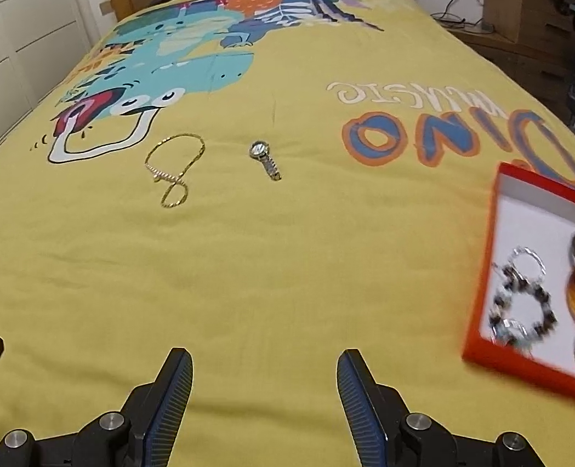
Point x=303, y=22 appears at a camera distance of 35.9 inches.
Judging by eye, point x=320, y=56 is 25.5 inches from the camera.
The camera's distance to point x=420, y=131 comes out to 15.7 inches.
The depth of point x=265, y=17 is 40.7 inches.
Point x=546, y=340 is at a depth of 8.1 inches.
Point x=405, y=296 lies at roughly 9.9 inches from the camera.
The distance between the lens and point x=539, y=221 is 11.1 inches.
